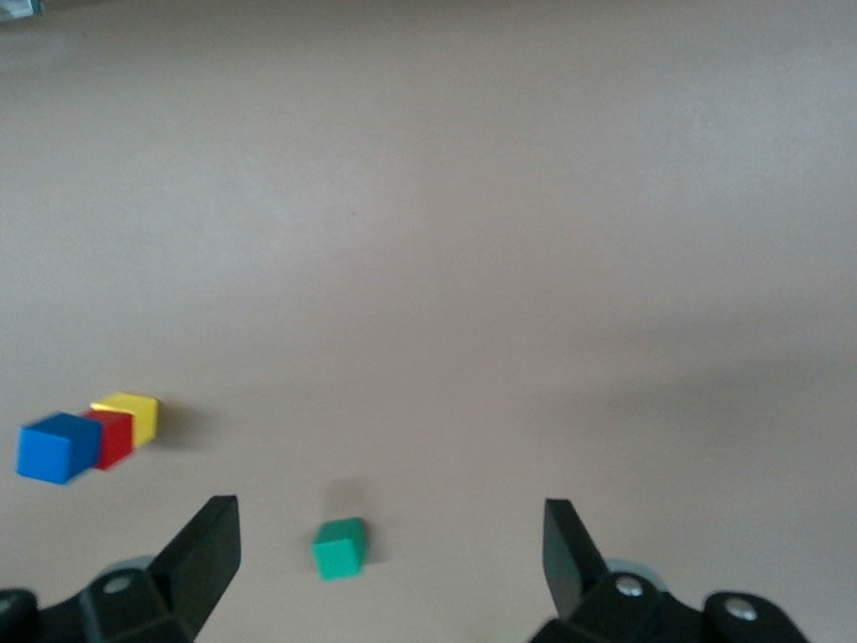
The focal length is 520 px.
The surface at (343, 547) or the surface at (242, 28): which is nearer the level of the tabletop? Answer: The surface at (242, 28)
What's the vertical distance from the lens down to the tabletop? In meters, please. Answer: 0.595 m
